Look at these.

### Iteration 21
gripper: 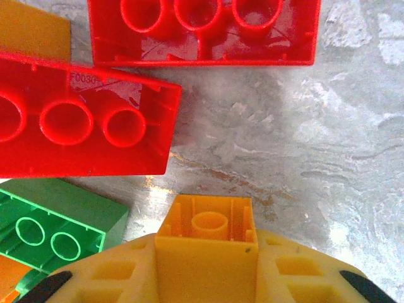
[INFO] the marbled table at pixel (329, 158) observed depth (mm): 92
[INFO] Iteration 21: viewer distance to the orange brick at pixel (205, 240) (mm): 74
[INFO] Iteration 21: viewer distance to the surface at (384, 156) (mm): 89

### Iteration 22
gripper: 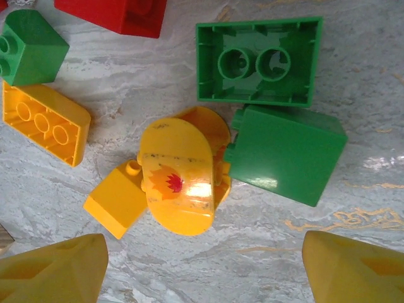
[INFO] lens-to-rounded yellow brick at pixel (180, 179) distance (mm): 118
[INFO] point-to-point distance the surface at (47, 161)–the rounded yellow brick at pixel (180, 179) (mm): 144

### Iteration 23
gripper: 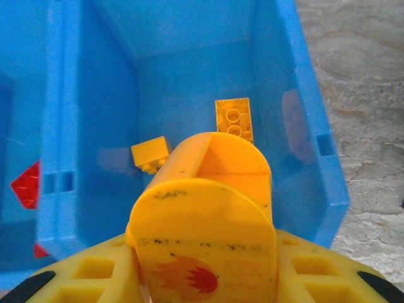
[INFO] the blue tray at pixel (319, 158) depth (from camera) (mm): 128
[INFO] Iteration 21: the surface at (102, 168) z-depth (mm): 77
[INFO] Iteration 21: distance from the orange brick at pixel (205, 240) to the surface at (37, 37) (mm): 85
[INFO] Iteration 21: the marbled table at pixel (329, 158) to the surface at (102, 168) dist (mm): 80
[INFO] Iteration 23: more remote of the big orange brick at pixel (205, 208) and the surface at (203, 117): surface at (203, 117)
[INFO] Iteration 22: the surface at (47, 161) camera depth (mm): 201
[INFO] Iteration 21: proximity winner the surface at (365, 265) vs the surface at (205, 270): surface at (205, 270)
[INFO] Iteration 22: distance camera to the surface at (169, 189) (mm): 123
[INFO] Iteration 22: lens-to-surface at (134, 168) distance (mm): 156
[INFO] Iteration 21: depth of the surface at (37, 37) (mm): 81
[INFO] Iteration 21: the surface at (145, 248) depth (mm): 78
